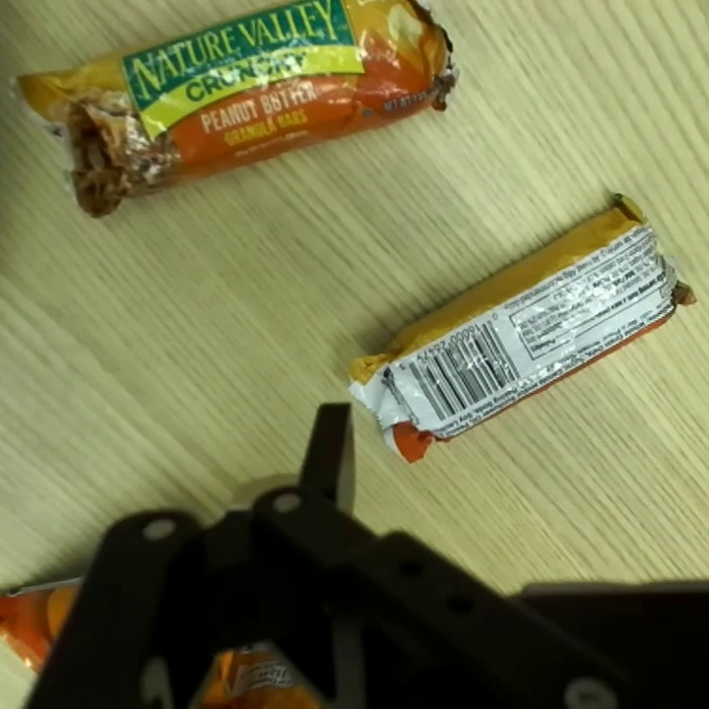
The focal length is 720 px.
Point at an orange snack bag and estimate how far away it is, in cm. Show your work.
Pixel: (315, 70)
Opposite edges: (69, 144), (447, 38)
Span in pixels = √((447 - 69)² + (144 - 38)²) = 393 px
Actual span ≈ 11.7 cm
Distance from the camera = focal length · actual span / span in pixels = 720 · 11.7 / 393 = 21.4 cm
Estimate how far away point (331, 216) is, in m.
0.25
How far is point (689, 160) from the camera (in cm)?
26.3
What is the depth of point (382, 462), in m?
0.28
